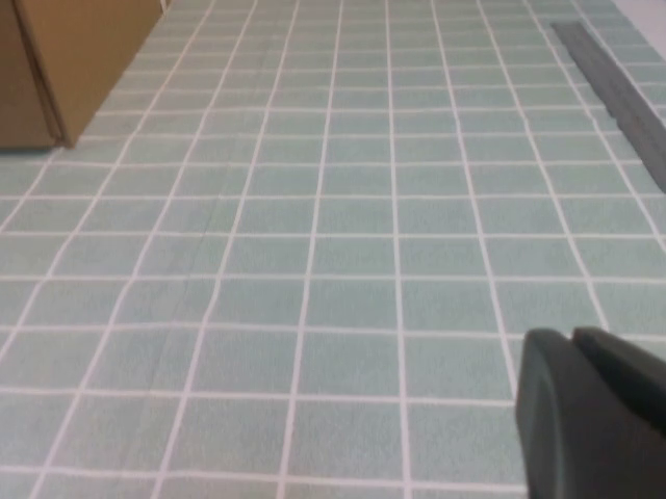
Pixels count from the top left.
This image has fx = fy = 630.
**Question:** Checking: how far is the point at 32,47 from my camera right now? (Unit: cm) Reply in plain English.
**Answer:** The depth is 42.0 centimeters.

**Question:** distance from camera to the point at 370,434? (Unit: cm) Reply in plain English.
**Answer:** Somewhere near 26.0 centimeters.

**Question:** The point at 142,471 vs the point at 221,337: is the first one farther from the camera? True or false?
**Answer:** false

